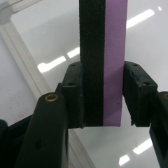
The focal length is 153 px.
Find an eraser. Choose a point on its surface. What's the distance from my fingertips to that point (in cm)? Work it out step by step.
Where the fingertips would meet: pixel (102, 77), depth ≈ 10.8 cm
Eraser: pixel (102, 59), depth ≈ 10.3 cm
Ahead = object depth − fingertip depth = 10.3 − 10.8 = -0.5 cm
Right of the fingertips ≈ 0.0 cm
Down from the fingertips ≈ -1.2 cm
Straight-line distance = √(ahead² + right² + down²) = √((-0.5)² + 0.0² + (-1.2)²) = 1.3 cm
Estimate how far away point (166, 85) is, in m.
0.170
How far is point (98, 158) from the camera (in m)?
0.151
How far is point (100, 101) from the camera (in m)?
0.111
